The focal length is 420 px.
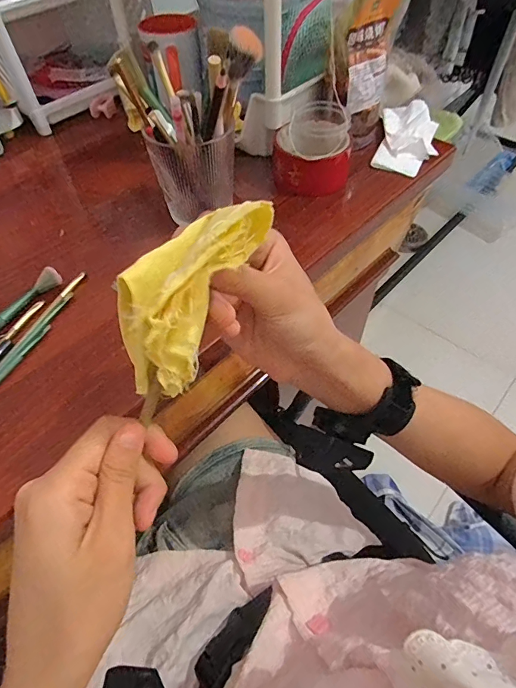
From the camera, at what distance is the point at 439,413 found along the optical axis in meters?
0.319

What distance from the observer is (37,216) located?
64.2 cm

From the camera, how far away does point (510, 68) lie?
116.9cm

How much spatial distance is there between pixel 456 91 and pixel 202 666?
2340 mm

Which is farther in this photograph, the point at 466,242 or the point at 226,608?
the point at 466,242

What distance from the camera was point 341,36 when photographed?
44.4 cm

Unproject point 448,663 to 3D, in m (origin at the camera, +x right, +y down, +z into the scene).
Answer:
(0.082, 0.137, 0.179)

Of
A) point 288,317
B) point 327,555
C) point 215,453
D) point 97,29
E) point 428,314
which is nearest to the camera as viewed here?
point 288,317

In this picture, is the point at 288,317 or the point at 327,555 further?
the point at 327,555

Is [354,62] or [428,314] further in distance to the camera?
[428,314]

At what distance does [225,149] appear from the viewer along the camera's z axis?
40.0 centimetres

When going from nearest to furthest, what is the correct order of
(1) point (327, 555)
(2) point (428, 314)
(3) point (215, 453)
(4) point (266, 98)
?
(1) point (327, 555), (4) point (266, 98), (3) point (215, 453), (2) point (428, 314)

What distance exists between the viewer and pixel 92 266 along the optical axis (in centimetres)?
72.6

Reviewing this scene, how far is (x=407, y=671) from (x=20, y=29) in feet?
2.835

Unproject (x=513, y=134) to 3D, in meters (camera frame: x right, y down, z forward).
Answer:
(1.181, -0.969, 1.931)

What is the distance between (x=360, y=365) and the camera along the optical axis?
27.8 centimetres

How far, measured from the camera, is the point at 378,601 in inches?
11.88

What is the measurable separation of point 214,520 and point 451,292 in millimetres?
1366

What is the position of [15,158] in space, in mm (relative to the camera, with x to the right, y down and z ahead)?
(-339, -259, 583)

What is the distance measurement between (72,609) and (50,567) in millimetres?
20

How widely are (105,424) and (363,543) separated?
1.086ft

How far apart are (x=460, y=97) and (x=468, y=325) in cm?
117.7

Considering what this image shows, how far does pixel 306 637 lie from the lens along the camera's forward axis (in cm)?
31.5
